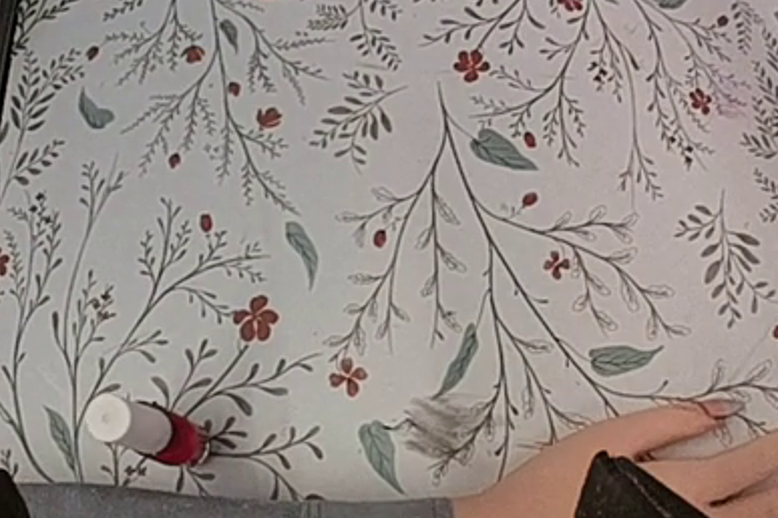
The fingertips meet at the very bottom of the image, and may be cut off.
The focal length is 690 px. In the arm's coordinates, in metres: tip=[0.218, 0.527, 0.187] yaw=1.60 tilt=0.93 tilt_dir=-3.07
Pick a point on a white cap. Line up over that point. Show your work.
White cap: at (121, 422)
Where the gripper would land: (326, 505)
Offset right in the image ≈ -0.057 m
Offset up in the image ≈ 0.025 m
Image right, in the arm's axes = (cos(yaw), sin(yaw)) = (cos(1.60), sin(1.60)) = (-0.029, 1.000)
Image up, in the arm's axes = (-sin(yaw), cos(yaw)) = (-1.000, -0.029)
Move = offset right · image right + offset up · image up = -0.057 · (-0.029, 1.000) + 0.025 · (-1.000, -0.029) = (-0.023, -0.058) m
Target = tip + move = (0.218, 0.527) + (-0.023, -0.058) = (0.195, 0.469) m
Length of the move = √((-0.023)² + (-0.058)²) = 0.062 m
Lined up already (within 0.02 m)? 0.062 ≥ 0.02, so no
